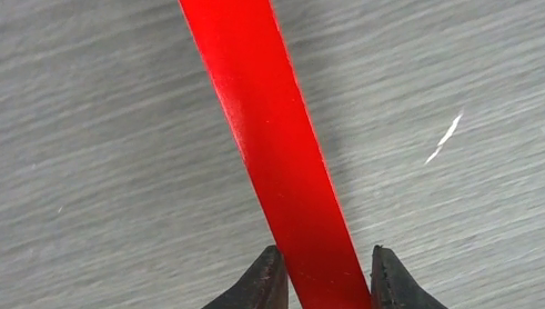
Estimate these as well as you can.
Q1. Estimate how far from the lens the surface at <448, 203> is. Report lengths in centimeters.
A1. 19.2 centimeters.

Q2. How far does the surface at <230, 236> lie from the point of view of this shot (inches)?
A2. 7.9 inches.

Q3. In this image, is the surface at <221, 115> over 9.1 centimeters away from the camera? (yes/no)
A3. Yes.

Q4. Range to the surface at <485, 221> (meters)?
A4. 0.192 meters.

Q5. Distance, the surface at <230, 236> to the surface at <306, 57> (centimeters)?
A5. 7.8 centimeters.

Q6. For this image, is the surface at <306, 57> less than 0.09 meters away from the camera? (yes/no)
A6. No.

